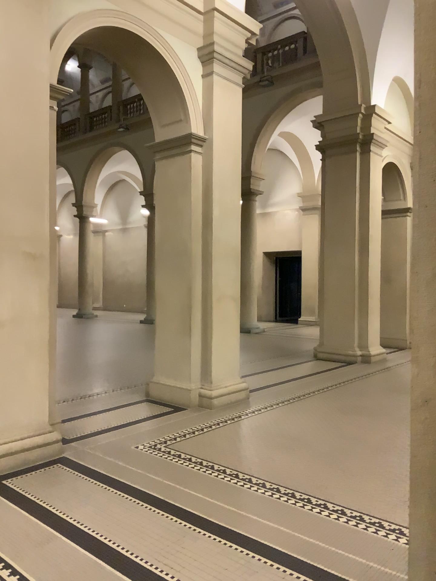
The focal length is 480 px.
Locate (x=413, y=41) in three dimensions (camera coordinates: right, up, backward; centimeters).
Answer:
(65, 80, -160)

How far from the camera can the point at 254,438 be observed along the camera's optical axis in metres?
4.50

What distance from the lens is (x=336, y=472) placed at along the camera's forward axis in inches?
147

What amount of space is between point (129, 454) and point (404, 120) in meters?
3.44

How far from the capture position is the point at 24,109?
3.93 metres

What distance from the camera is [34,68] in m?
3.99

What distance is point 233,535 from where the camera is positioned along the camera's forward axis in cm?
281

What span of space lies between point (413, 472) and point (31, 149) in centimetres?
364

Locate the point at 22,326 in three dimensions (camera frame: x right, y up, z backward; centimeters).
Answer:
(-157, -35, -392)

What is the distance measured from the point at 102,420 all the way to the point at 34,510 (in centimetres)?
184

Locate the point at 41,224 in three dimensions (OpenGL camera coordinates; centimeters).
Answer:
(-145, 49, -398)

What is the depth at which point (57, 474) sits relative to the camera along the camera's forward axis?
12.0ft

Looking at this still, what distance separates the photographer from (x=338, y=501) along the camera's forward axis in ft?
10.6

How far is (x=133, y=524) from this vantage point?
294cm

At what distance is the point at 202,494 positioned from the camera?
3336 mm

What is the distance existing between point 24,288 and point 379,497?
10.1 ft
